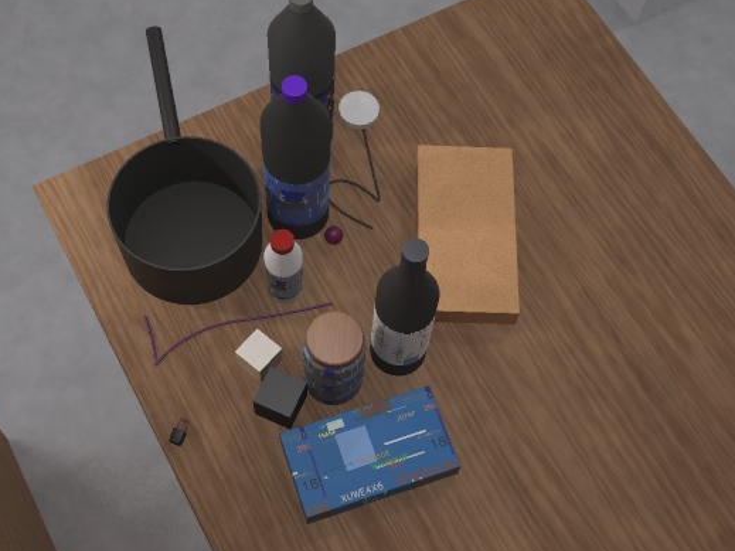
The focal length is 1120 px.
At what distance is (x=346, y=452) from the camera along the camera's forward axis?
4.630ft

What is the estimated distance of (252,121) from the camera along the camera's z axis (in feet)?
5.429

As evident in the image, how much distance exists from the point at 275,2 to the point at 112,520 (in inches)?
52.30

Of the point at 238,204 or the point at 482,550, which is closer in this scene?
the point at 482,550

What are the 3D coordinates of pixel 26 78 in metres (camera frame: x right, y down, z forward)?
(-0.814, -0.470, 2.674)

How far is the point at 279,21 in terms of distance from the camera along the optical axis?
140.8cm

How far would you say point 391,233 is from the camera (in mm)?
1586

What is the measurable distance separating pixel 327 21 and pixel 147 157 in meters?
0.308

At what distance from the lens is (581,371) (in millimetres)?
1508

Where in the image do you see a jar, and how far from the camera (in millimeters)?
(333, 357), 1346 millimeters

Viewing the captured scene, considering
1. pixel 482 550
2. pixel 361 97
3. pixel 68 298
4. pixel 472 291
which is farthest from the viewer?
pixel 68 298

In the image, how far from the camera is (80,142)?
2.606 m

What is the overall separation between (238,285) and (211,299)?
0.136ft

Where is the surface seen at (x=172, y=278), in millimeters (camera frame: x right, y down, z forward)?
(-251, 4, 1444)

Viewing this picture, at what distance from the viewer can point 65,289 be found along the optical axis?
2.447 meters

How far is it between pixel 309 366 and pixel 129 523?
3.361ft

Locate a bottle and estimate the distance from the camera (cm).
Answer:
(283, 268), 143.6 cm

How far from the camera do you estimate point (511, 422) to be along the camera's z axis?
4.836ft

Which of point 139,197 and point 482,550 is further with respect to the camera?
point 139,197
